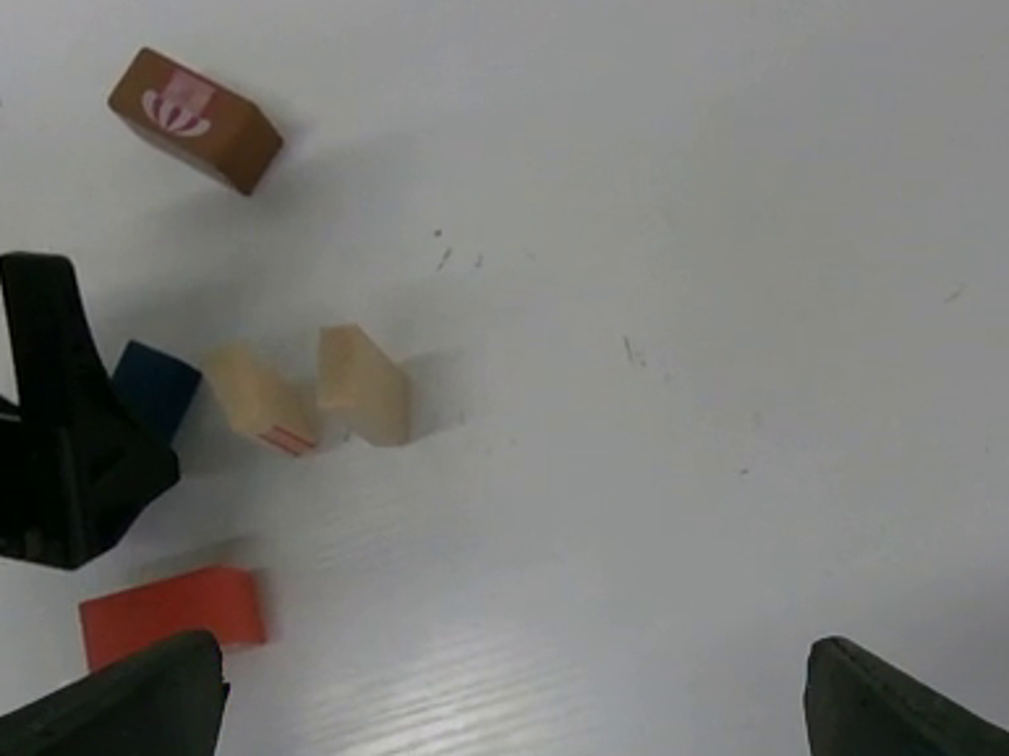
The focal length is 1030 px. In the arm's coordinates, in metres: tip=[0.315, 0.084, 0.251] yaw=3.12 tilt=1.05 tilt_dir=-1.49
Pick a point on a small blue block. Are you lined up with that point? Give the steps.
Small blue block: pixel (155, 385)
Spot straight below the gripper: (651, 687)
Gap right in the image ≈ -0.194 m
Gap up in the image ≈ 0.119 m
Image right, in the arm's axes = (cos(yaw), sin(yaw)) = (cos(3.12), sin(3.12)) = (-1.000, 0.022)
Image up, in the arm's axes = (-sin(yaw), cos(yaw)) = (-0.022, -1.000)
Move = gap right * image right + gap up * image up = -0.194 * (-1.000, 0.022) + 0.119 * (-0.022, -1.000) = (0.191, -0.123) m
Goal = tip + move = (0.315, 0.084) + (0.191, -0.123) = (0.506, -0.039) m
Length of the move = sqrt(0.191^2 + (-0.123)^2) = 0.227 m
Lined up (within 0.02 m)? 0.227 >= 0.02, so no
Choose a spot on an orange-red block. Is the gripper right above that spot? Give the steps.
Orange-red block: pixel (215, 600)
Spot straight below the gripper: (651, 687)
Gap right in the image ≈ -0.156 m
Gap up in the image ≈ 0.032 m
Image right, in the arm's axes = (cos(yaw), sin(yaw)) = (cos(3.12), sin(3.12)) = (-1.000, 0.022)
Image up, in the arm's axes = (-sin(yaw), cos(yaw)) = (-0.022, -1.000)
Move = gap right * image right + gap up * image up = -0.156 * (-1.000, 0.022) + 0.032 * (-0.022, -1.000) = (0.155, -0.035) m
Goal = tip + move = (0.315, 0.084) + (0.155, -0.035) = (0.470, 0.049) m
Length of the move = sqrt(0.155^2 + (-0.035)^2) = 0.159 m
Lined up (within 0.02 m)? 0.159 >= 0.02, so no
